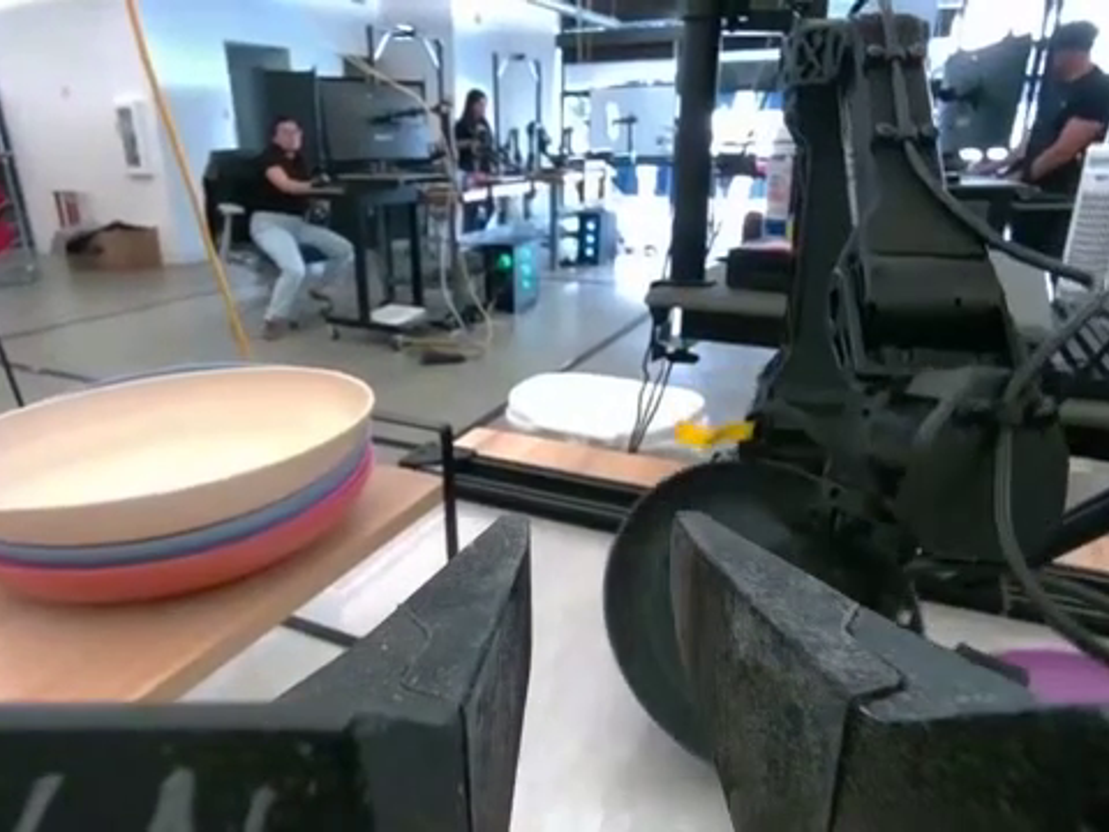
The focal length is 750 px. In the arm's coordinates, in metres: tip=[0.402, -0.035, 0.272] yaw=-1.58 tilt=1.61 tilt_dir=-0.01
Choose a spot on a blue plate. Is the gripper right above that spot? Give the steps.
Blue plate: pixel (195, 541)
Where the gripper would land: below the picture
Error right in the picture ≈ -0.146 m
Error up in the picture ≈ 0.174 m
Picture right, in the arm's axes = (cos(yaw), sin(yaw)) = (cos(-1.58), sin(-1.58)) = (-0.009, -1.000)
Picture up, in the arm's axes = (-sin(yaw), cos(yaw)) = (1.000, -0.009)
Move = error right × picture right + error up × picture up = -0.146 × (-0.009, -1.000) + 0.174 × (1.000, -0.009) = (0.175, 0.144) m
Goal = tip + move = (0.402, -0.035) + (0.175, 0.144) = (0.577, 0.109) m
Length of the move = √(0.175² + 0.144²) = 0.227 m
Lined up (within 0.02 m)? 0.227 ≥ 0.02, so no
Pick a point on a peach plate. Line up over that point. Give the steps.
Peach plate: pixel (149, 458)
Where the gripper would land: below the picture
Error right in the picture ≈ -0.218 m
Error up in the picture ≈ 0.281 m
Picture right, in the arm's axes = (cos(yaw), sin(yaw)) = (cos(-1.58), sin(-1.58)) = (-0.009, -1.000)
Picture up, in the arm's axes = (-sin(yaw), cos(yaw)) = (1.000, -0.009)
Move = error right × picture right + error up × picture up = -0.218 × (-0.009, -1.000) + 0.281 × (1.000, -0.009) = (0.283, 0.215) m
Goal = tip + move = (0.402, -0.035) + (0.283, 0.215) = (0.685, 0.180) m
Length of the move = √(0.283² + 0.215²) = 0.355 m
Lined up to begin with (within 0.02 m)? 0.355 ≥ 0.02, so no
